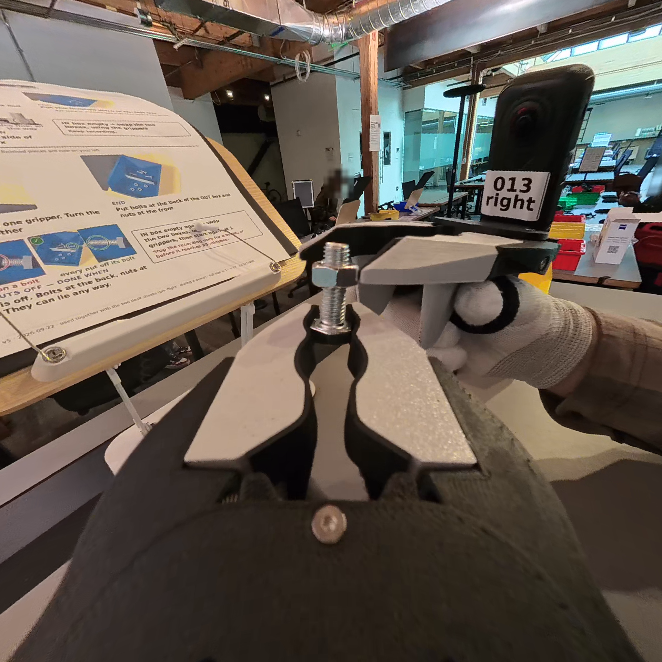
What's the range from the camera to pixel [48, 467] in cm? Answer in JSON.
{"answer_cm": 32.2}
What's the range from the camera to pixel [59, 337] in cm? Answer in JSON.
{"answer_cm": 19.8}
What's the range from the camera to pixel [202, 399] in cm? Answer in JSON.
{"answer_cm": 7.8}
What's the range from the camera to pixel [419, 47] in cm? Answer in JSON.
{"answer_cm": 342.4}
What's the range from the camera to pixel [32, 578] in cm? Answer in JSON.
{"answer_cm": 22.9}
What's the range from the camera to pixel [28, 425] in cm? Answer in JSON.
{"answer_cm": 195.5}
